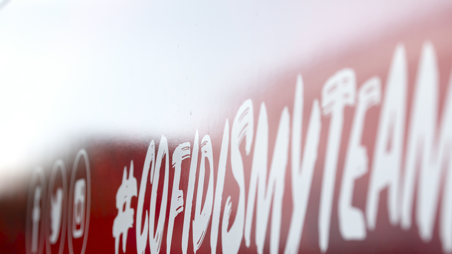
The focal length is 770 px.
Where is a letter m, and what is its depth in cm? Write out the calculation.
Position in the image: (437, 146)
Opposite edges: (429, 239), (431, 44)
Size in pixels = √((431 − 429)² + (239 − 44)²) = 195 px
Actual size ≈ 13.0 cm
Distance = focal length × actual size / size in pixels = 770 × 13.0 / 195 = 51.3 cm
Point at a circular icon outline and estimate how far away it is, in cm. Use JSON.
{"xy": [70, 209], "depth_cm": 98.6}
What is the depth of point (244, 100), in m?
0.663
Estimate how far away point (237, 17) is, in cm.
68.1
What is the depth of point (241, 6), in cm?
67.8
